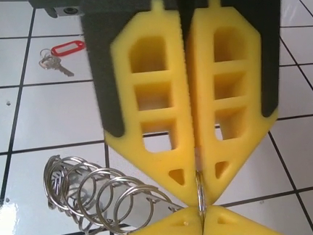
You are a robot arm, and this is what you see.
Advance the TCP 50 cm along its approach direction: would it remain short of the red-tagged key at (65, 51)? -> No
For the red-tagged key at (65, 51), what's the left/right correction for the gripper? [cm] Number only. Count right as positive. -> -19.3
